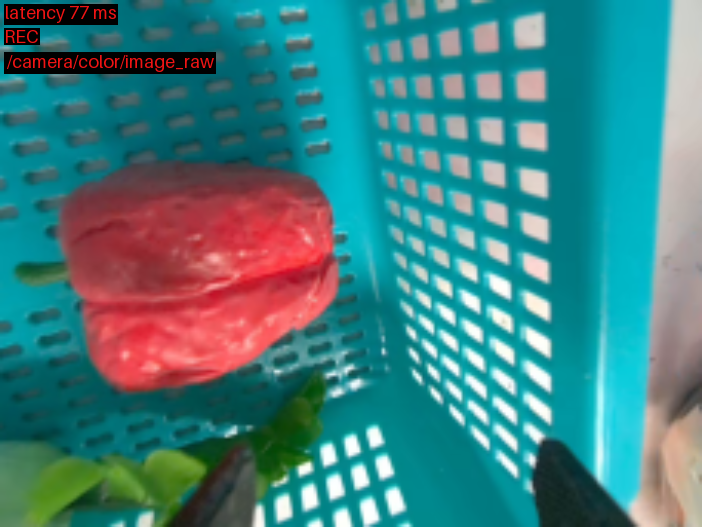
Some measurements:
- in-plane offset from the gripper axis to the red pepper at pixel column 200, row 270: 51 mm to the left, 22 mm up.
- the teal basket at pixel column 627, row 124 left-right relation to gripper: Right.
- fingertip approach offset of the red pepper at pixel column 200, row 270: 37 mm.
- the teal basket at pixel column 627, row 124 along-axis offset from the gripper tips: 22 mm.
